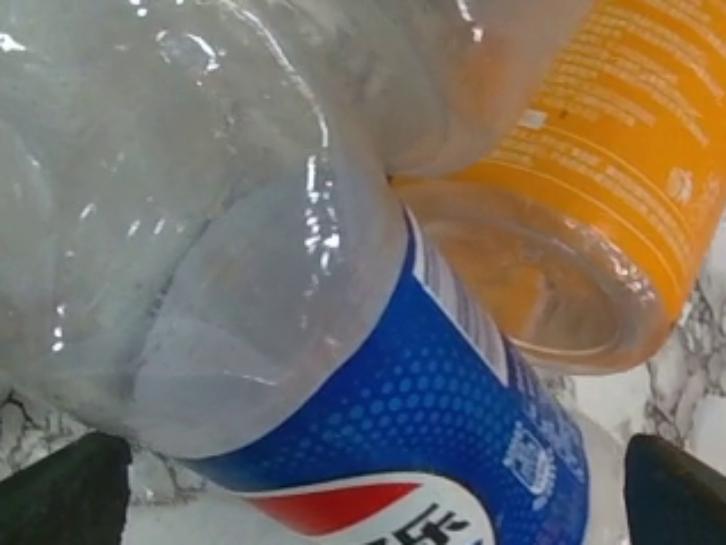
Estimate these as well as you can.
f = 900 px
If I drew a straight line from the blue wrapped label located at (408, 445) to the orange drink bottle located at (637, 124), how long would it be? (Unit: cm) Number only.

7.7

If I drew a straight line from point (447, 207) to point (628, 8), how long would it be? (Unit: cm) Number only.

5.5

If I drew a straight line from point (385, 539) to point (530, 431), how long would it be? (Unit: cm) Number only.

3.1

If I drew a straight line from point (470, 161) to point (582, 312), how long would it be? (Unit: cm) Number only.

3.9

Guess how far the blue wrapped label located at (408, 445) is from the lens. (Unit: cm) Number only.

13.3

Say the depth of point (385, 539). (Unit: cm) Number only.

14.1

